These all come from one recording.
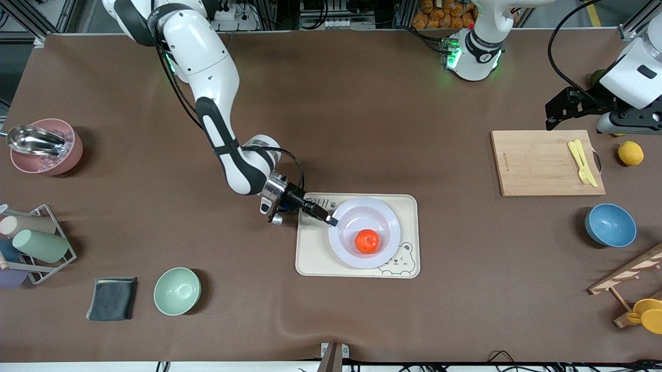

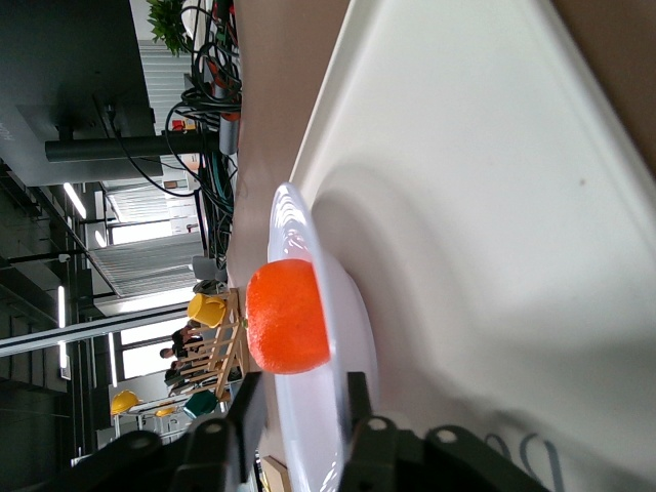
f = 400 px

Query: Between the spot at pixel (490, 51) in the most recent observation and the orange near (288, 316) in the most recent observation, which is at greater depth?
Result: The orange near (288, 316) in the most recent observation
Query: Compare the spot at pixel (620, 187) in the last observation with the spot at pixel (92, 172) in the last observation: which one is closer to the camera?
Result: The spot at pixel (620, 187) in the last observation
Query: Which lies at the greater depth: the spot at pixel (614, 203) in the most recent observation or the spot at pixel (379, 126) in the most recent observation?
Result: The spot at pixel (379, 126) in the most recent observation
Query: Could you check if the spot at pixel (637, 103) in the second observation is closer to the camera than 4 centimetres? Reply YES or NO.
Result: NO
